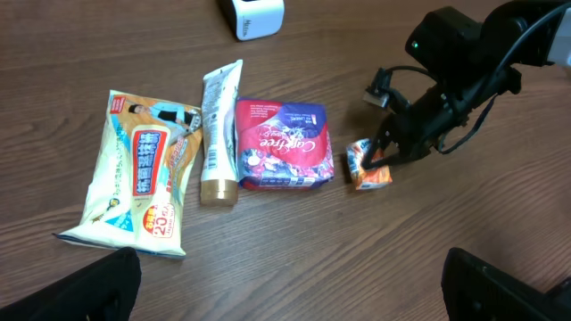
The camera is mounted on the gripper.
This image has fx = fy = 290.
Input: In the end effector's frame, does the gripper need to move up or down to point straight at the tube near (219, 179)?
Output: The gripper should go down.
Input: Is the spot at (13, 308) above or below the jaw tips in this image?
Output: The spot at (13, 308) appears below the jaw tips in the image.
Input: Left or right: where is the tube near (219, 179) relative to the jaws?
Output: left
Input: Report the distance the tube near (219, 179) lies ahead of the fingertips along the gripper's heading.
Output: Around 0.24 m forward.
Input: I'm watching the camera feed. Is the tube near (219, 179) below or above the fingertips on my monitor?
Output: In the picture, the tube near (219, 179) is above the fingertips.
